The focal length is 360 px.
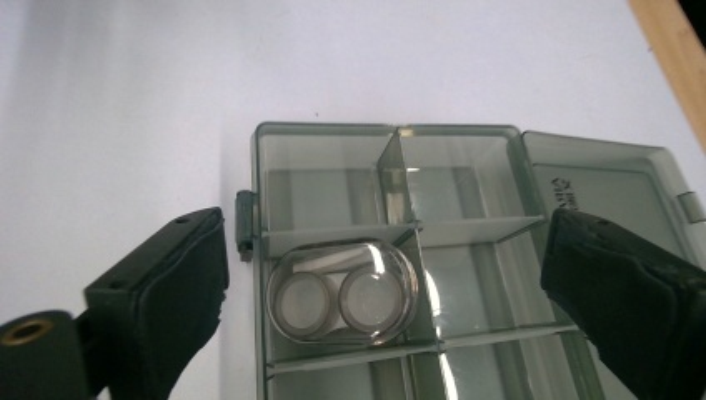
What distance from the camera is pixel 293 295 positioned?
0.140 meters

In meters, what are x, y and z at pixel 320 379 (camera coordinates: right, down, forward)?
(-0.014, 0.080, 0.160)

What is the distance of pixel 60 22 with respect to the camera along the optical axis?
198 millimetres

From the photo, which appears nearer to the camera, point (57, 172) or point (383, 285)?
point (383, 285)

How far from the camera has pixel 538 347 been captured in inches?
7.22

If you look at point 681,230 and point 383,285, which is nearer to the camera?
point 383,285

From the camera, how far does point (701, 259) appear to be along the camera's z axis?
8.63 inches

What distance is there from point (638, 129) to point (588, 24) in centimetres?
9.8

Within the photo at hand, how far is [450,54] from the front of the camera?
250 mm

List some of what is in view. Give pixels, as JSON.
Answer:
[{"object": "clear case", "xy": [345, 292]}]

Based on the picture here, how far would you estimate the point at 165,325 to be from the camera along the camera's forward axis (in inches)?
2.54

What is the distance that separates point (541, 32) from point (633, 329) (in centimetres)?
27.8

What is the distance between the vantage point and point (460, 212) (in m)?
0.205

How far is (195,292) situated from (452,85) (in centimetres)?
21.5

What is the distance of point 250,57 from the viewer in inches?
8.48

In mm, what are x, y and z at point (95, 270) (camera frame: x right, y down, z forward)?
(-113, 31, 158)

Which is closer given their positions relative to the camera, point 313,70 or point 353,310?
point 353,310

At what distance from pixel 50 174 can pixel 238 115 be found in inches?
3.61
